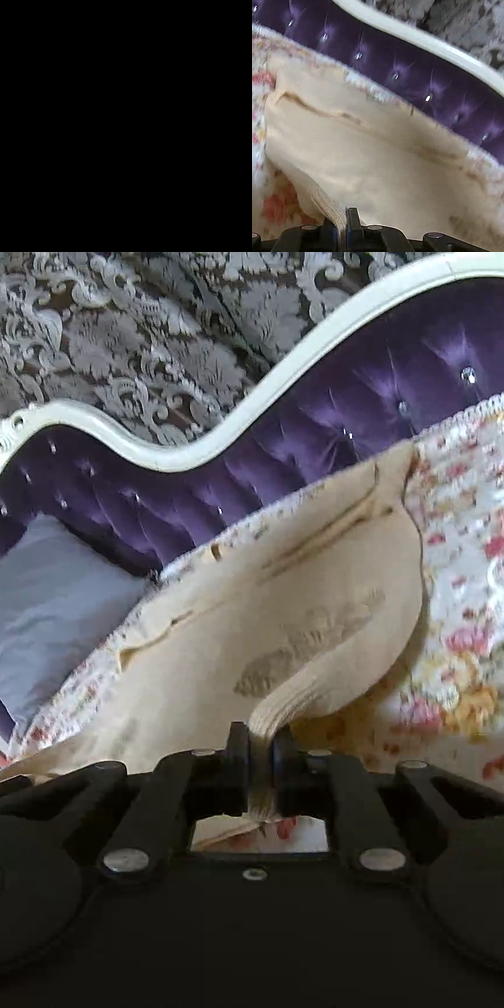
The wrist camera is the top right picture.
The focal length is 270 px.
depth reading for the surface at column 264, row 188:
22 cm.
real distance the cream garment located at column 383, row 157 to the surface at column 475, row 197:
18 cm.
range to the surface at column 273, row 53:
46 cm.
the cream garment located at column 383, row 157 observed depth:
36 cm.
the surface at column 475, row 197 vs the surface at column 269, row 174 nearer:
The surface at column 269, row 174.
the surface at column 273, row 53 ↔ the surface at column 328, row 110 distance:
19 cm.
